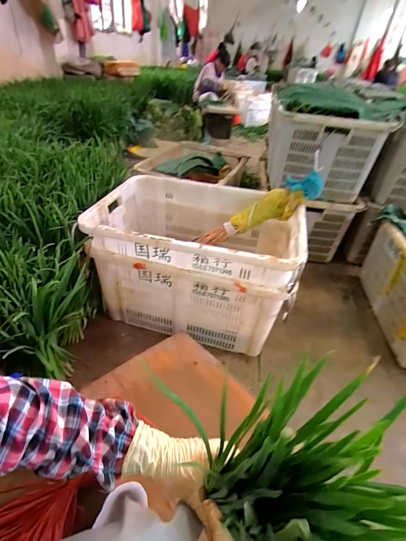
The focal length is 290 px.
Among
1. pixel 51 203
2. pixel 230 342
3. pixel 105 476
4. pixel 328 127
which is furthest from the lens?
pixel 328 127

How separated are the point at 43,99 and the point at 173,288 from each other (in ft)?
5.94

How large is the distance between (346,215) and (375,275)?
0.28m

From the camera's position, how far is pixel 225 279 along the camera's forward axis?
2.683 feet

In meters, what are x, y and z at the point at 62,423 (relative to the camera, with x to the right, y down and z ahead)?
(-0.156, 0.169, 0.312)

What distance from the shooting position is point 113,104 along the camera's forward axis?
7.283ft

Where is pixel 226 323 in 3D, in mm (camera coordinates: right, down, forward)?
(74, 171, 925)

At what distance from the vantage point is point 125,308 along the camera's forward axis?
1008 millimetres

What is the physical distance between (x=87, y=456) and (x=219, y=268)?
573 millimetres

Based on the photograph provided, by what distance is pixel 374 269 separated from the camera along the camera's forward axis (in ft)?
4.08

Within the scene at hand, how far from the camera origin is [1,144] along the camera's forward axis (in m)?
1.09

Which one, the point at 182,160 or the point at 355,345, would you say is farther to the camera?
the point at 182,160

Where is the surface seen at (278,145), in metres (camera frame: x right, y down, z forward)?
(0.310, -0.512, 1.229)

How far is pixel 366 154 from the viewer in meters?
1.14

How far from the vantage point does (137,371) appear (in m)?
0.68

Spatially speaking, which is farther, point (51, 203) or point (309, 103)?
point (309, 103)

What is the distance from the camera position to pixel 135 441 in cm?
34.4

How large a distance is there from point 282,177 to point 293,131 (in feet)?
0.58

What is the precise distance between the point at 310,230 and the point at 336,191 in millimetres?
198

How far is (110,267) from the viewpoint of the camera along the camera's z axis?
0.89m

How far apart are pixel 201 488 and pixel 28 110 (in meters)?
2.29

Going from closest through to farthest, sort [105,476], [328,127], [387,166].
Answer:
[105,476] → [328,127] → [387,166]

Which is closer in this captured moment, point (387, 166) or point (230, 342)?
point (230, 342)
